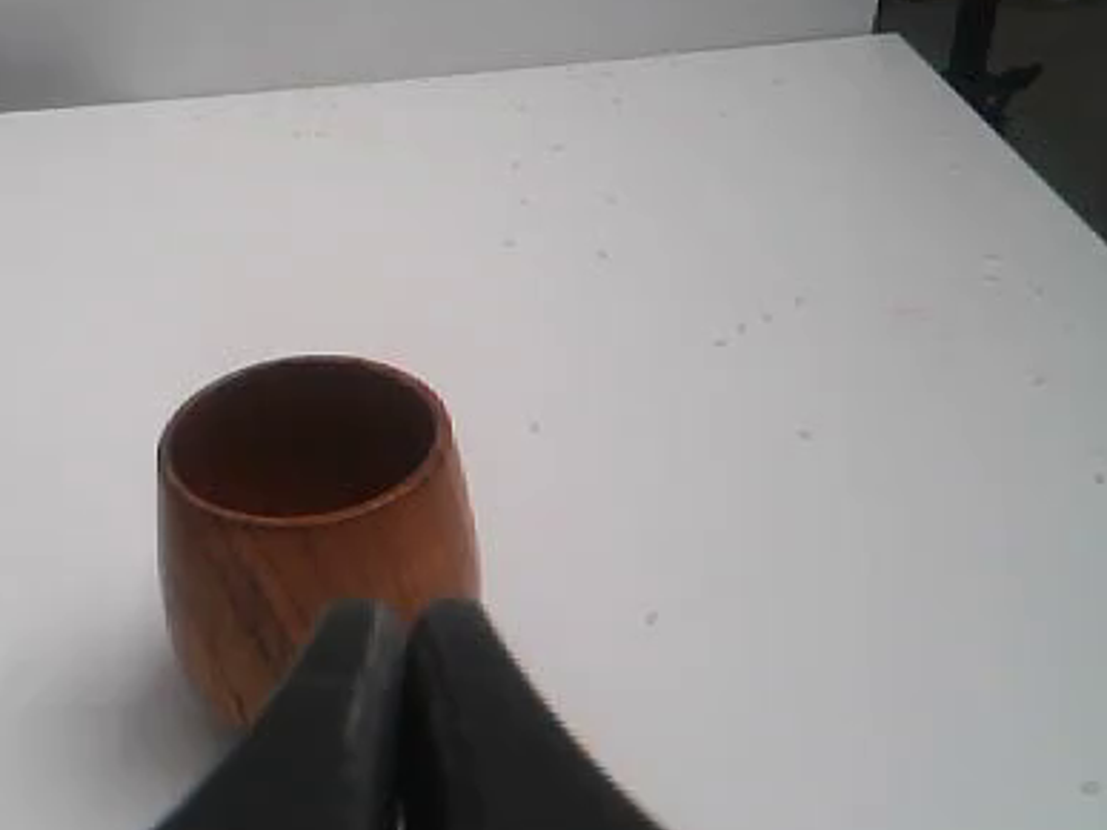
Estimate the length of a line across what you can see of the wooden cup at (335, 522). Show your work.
True span ≈ 7.0 cm
Edge pixels: (161, 566), (463, 490)
Span in the image = √((463 − 161)² + (566 − 490)²) = 311 px
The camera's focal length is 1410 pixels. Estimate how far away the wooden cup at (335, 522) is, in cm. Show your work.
Distance = focal length × true span / span in the image = 1410 × 7.0 / 311 = 31.7 cm
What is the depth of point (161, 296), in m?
0.518
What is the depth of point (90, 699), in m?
0.355
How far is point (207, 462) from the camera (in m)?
0.339
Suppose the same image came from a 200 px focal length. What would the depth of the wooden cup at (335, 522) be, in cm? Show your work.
Distance = focal length × true span / span in the image = 200 × 7.0 / 311 = 4.5 cm
